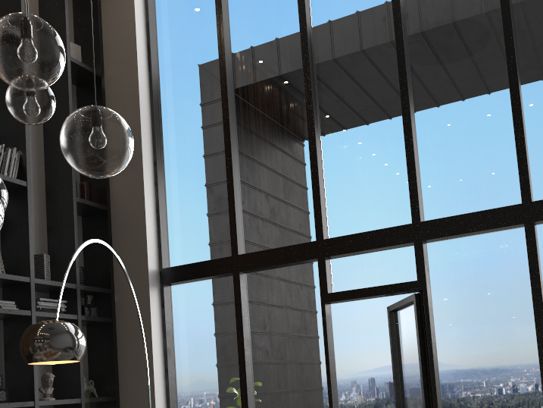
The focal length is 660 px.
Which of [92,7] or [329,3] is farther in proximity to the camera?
[92,7]

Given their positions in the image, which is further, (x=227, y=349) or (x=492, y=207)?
(x=227, y=349)

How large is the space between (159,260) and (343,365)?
18.0 meters

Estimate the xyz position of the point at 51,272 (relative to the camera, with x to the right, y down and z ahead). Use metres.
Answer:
(-2.02, 0.64, 6.24)

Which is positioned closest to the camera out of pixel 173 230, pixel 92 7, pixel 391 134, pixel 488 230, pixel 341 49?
pixel 488 230

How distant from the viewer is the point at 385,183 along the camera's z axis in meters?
5.62

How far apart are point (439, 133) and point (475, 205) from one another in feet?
2.23

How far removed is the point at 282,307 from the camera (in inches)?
230

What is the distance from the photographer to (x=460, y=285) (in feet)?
16.8

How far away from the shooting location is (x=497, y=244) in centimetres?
505

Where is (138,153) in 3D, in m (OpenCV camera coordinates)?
(-1.27, -0.46, 6.66)

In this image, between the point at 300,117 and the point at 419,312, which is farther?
the point at 300,117

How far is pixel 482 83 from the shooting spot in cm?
541

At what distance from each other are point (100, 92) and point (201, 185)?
1.43 meters

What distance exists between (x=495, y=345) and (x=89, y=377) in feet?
12.6

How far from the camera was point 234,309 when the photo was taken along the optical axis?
20.0 feet

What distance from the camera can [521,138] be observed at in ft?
16.6

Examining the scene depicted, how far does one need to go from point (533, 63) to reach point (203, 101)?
306 cm

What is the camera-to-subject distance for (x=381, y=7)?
236 inches

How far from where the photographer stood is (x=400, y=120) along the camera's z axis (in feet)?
18.6

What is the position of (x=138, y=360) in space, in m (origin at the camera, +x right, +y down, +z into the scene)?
(-1.25, 1.46, 6.16)

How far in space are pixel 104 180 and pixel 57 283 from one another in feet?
4.18

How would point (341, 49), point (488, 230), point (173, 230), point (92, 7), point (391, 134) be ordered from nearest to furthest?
point (488, 230) → point (391, 134) → point (341, 49) → point (173, 230) → point (92, 7)
